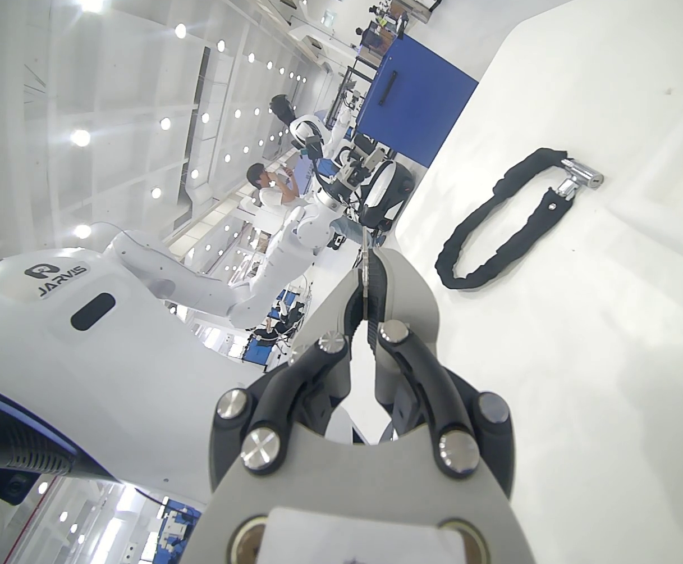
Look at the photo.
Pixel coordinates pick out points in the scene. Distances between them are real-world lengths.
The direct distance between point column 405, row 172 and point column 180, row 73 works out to 421.4 centimeters.
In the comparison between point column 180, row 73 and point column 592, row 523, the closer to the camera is point column 592, row 523.
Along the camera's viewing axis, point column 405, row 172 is 229.5 centimeters out.
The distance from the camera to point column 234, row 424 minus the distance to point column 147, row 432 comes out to -28.5 centimeters.
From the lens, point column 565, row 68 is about 37.2 centimeters away.
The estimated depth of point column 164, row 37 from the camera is 342.9 centimeters.
